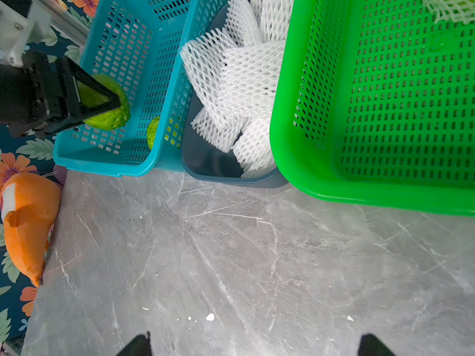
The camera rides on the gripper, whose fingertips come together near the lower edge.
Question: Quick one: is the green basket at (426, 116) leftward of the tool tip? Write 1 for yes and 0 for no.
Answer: 0

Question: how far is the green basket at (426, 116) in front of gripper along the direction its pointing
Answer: 0.202 metres ahead.

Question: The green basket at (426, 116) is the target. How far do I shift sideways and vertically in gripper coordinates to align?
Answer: It's 0.181 metres to the right and 0.055 metres up.

